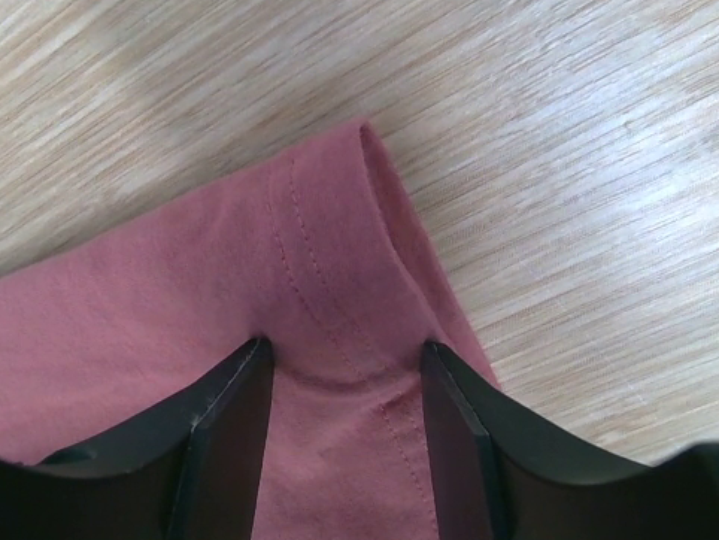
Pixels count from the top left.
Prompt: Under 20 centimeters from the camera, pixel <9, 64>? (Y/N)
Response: Y

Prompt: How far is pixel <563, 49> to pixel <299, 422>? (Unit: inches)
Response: Looks like 4.5 inches.

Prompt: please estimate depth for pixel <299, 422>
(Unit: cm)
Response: Close to 16.3 centimeters.

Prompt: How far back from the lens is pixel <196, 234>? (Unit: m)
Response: Roughly 0.144 meters from the viewpoint.

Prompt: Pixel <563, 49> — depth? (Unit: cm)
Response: Somewhere near 12.7 centimeters.

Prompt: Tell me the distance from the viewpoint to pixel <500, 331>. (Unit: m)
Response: About 0.151 meters from the camera.

